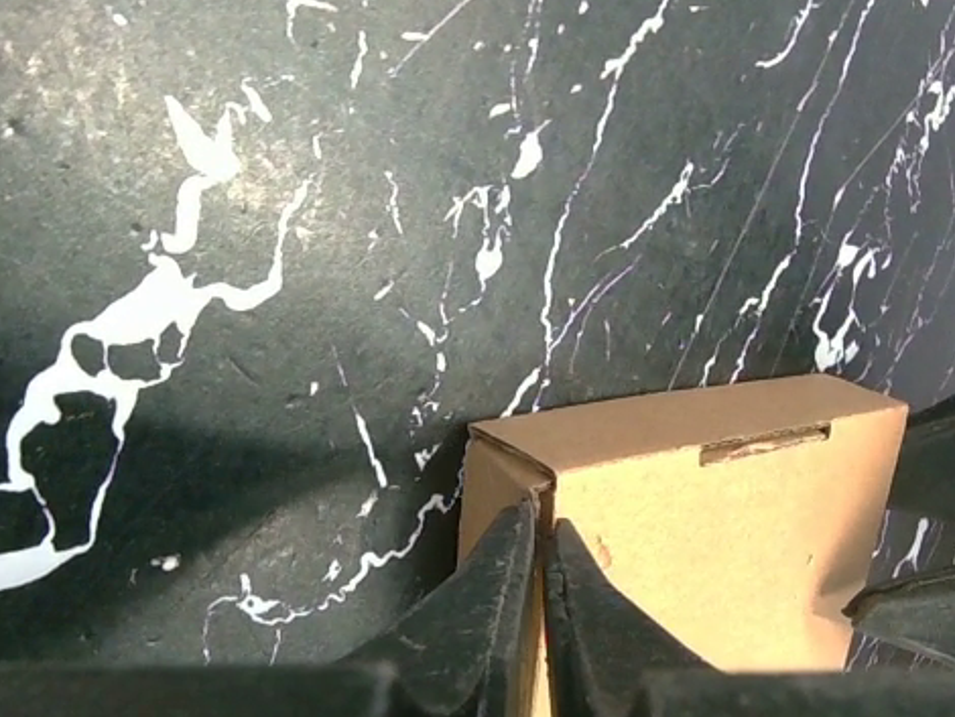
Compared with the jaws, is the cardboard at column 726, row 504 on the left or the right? Looks like right.
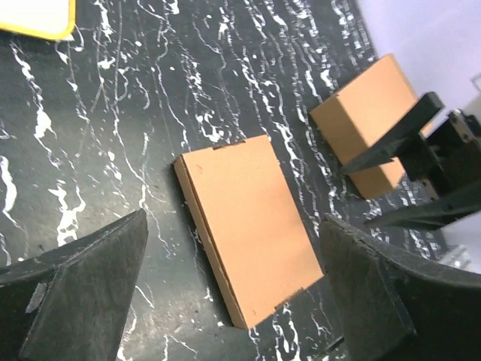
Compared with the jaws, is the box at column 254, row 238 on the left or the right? Looks like right.
